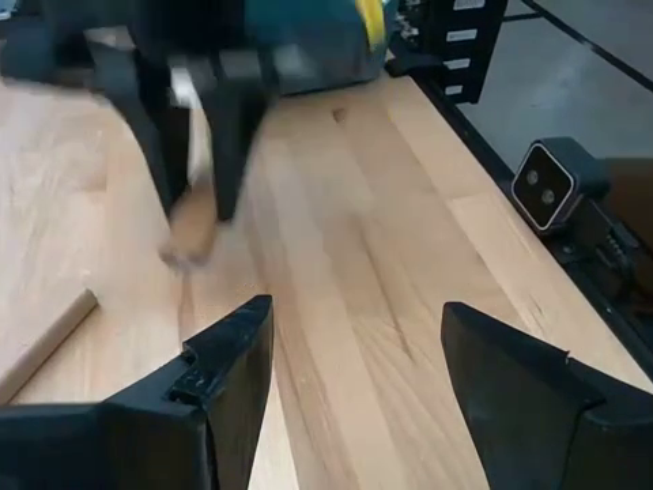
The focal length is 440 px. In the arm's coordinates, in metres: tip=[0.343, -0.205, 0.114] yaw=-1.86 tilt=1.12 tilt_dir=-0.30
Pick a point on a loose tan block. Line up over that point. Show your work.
Loose tan block: pixel (36, 358)
Going straight down, the gripper lands at: (348, 479)
Gap right in the image: about -0.162 m
Gap up in the image: about 0.057 m
Image right, in the arm's axes = (cos(yaw), sin(yaw)) = (cos(-1.86), sin(-1.86)) = (-0.285, -0.958)
Image up, in the arm's axes = (-sin(yaw), cos(yaw)) = (0.958, -0.285)
Move = gap right * image right + gap up * image up = -0.162 * (-0.285, -0.958) + 0.057 * (0.958, -0.285) = (0.101, 0.139) m
Target = tip + move = (0.343, -0.205) + (0.101, 0.139) = (0.444, -0.066) m
Length of the move = sqrt(0.101^2 + 0.139^2) = 0.172 m
Lined up before moving (within 0.02 m)? 0.172 >= 0.02, so no
